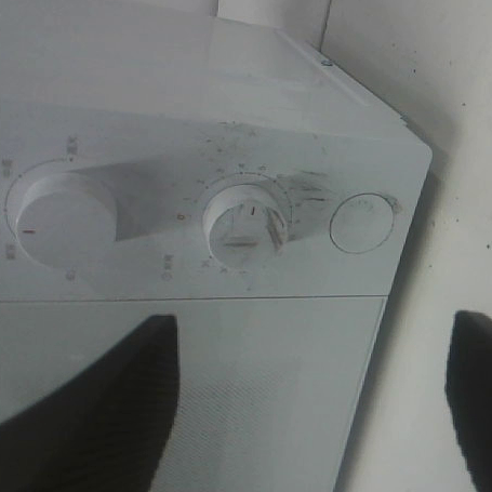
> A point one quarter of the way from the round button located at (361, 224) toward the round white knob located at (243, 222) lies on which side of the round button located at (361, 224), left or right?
left
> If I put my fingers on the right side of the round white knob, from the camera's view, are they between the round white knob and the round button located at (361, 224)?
yes
